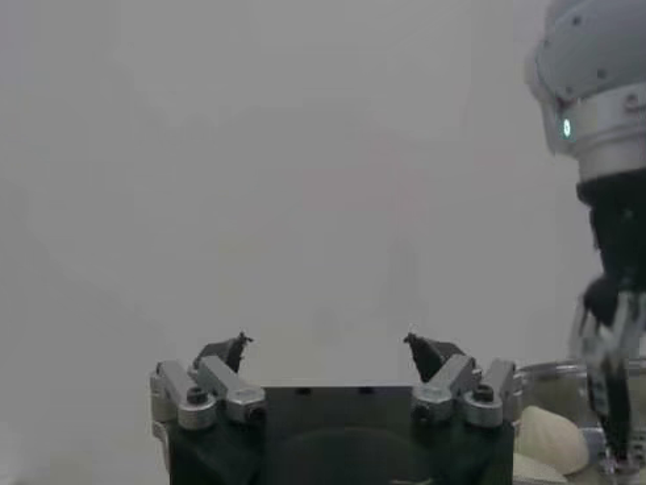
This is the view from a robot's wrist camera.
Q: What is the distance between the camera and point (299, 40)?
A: 66.7 cm.
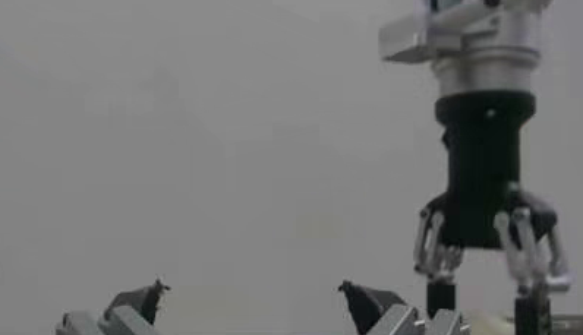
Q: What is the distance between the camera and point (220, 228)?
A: 65.9 cm.
